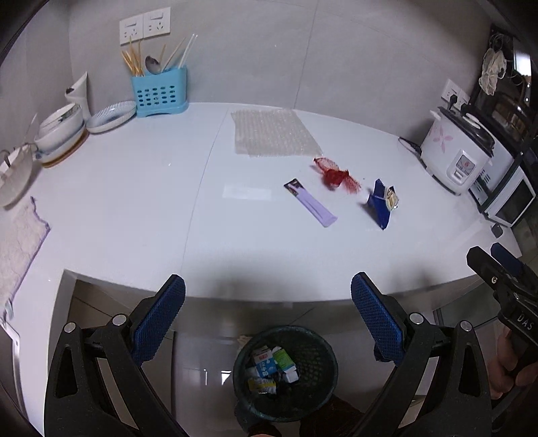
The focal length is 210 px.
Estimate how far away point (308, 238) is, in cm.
28.6
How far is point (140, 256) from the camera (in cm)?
23.4
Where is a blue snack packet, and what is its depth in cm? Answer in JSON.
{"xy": [382, 202], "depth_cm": 30.2}
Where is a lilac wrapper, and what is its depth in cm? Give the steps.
Position in the image: (311, 202)
Endpoints: (289, 181), (332, 224)
Size in the image = √((332 - 289)² + (224 - 181)²) = 61 px
Real size ≈ 10.2 cm
Depth = focal length × real size / size in the image = 210 × 10.2 / 61 = 35.1 cm
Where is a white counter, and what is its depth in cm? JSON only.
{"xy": [135, 208], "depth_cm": 27.7}
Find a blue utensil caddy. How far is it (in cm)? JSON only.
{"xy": [160, 94], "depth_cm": 42.6}
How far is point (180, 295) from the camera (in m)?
0.10
